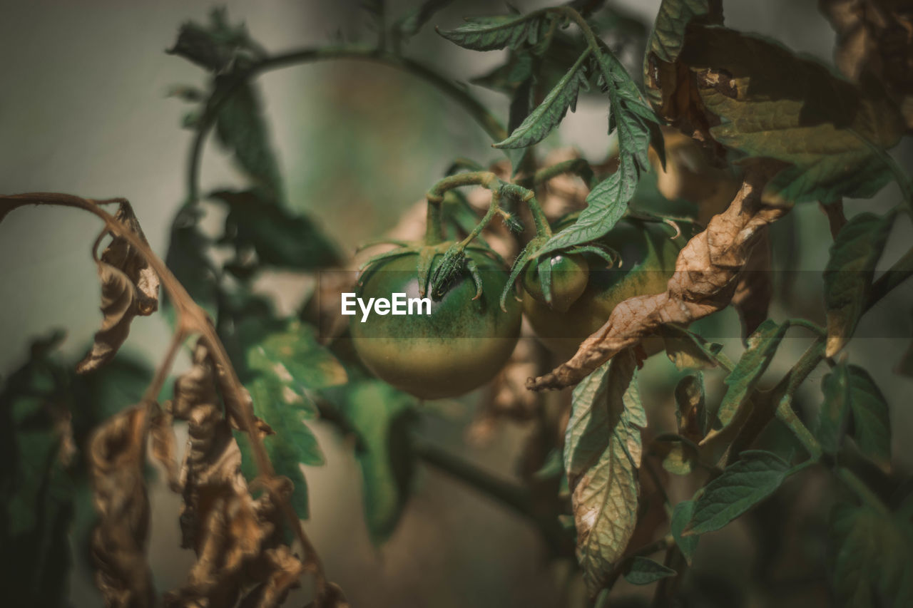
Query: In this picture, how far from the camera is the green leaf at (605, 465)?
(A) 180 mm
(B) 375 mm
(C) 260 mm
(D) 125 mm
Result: (C)
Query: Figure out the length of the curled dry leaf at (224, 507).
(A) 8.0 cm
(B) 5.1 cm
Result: (A)
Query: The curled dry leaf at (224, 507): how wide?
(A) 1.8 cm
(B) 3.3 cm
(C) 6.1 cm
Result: (B)
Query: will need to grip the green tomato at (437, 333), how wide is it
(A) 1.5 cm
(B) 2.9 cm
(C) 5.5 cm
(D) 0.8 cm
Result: (C)
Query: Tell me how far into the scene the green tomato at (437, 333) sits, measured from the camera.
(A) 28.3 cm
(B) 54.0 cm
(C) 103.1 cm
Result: (A)
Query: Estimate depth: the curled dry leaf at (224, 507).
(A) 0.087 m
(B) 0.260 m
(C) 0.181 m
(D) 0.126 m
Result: (B)
